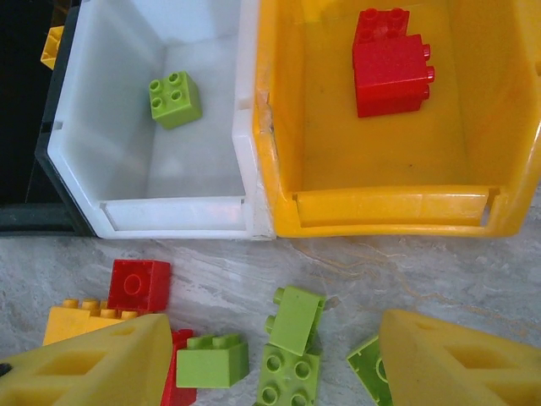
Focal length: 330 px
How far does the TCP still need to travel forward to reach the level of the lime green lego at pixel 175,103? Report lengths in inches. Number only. 7.0
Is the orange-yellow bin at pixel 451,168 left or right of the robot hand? right
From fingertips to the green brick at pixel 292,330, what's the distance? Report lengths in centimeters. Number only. 8.4
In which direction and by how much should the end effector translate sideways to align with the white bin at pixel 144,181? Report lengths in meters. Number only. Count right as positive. -0.097
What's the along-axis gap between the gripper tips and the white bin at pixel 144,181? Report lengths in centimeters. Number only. 16.3
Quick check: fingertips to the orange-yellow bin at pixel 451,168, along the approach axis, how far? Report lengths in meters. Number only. 0.117
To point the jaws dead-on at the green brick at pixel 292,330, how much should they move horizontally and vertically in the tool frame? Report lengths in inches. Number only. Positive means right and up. 0.4, -2.4
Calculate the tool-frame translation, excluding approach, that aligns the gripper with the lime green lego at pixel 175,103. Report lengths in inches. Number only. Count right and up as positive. -2.8, 1.4
